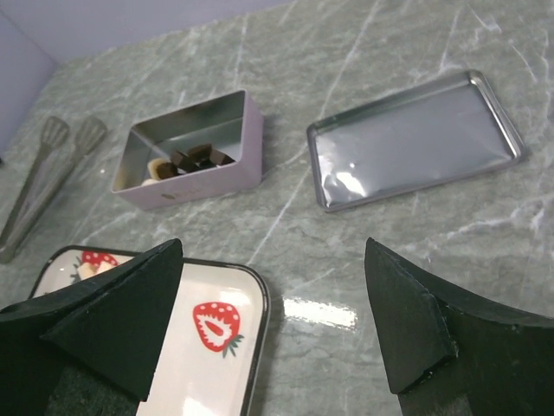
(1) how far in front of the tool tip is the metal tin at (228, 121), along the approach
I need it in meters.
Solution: About 0.306 m.
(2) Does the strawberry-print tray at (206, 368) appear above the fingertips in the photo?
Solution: No.
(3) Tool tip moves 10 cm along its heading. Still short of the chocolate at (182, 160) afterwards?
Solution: Yes.
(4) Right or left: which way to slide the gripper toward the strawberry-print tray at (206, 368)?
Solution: Left.
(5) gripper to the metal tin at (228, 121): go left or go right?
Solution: Left.
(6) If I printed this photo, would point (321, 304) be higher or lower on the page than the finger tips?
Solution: Lower.
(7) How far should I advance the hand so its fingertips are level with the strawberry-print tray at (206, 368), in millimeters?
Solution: About 6 mm.
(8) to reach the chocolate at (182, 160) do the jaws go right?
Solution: No.
